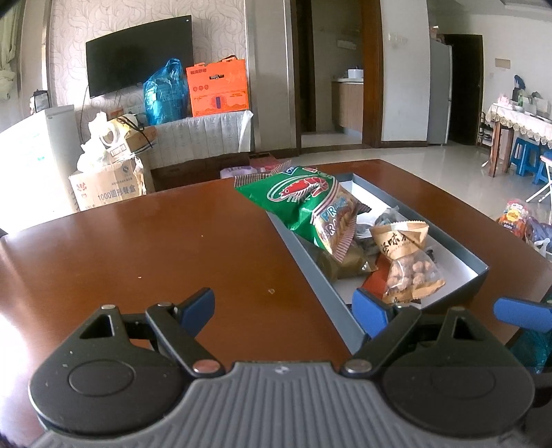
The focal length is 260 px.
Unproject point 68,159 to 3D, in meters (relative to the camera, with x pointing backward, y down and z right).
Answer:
(-1.343, -0.509, -1.577)

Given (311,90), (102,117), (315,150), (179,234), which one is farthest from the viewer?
(311,90)

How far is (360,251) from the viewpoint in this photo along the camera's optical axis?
0.281m

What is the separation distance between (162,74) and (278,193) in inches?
70.18

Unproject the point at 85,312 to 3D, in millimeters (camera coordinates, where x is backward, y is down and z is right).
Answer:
(-236, 106, -245)

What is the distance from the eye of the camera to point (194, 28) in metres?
1.539

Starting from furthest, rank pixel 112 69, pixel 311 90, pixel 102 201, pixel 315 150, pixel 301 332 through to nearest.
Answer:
pixel 311 90 > pixel 315 150 > pixel 112 69 > pixel 102 201 > pixel 301 332

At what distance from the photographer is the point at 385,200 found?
1.263 ft

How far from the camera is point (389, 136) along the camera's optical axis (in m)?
2.603

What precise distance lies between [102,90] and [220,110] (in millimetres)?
1077

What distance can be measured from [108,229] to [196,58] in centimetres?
193.9

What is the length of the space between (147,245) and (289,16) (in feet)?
7.527

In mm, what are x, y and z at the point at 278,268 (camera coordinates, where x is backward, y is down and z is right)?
(-313, 49, -4)

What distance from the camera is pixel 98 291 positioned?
271 mm

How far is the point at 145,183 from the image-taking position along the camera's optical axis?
1292mm

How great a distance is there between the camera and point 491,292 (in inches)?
9.24

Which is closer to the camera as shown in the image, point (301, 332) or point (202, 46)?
point (301, 332)

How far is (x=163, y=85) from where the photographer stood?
1424mm

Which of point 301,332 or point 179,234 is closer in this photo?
point 301,332

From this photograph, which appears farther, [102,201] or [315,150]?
[315,150]

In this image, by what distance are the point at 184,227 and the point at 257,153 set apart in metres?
1.912

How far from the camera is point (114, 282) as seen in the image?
28.7cm

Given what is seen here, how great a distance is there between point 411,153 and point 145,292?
291.8 centimetres
